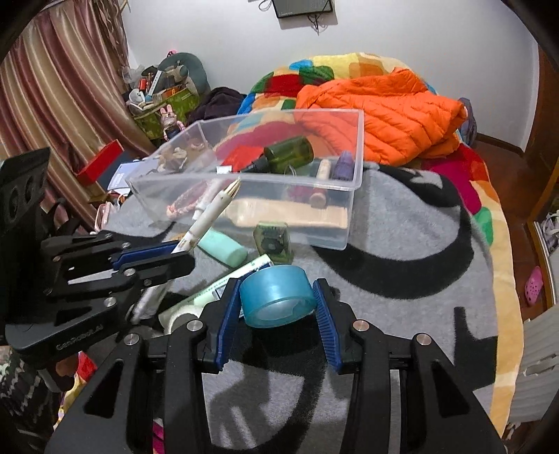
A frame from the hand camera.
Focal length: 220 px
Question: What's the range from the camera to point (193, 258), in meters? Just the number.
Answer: 0.144

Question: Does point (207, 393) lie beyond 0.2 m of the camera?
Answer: no

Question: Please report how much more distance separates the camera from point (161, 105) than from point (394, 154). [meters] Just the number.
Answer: 0.989

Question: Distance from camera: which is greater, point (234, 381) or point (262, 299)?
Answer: point (234, 381)

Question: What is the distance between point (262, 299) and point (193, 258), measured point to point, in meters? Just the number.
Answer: 0.072

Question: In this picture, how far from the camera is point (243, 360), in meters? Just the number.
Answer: 0.132

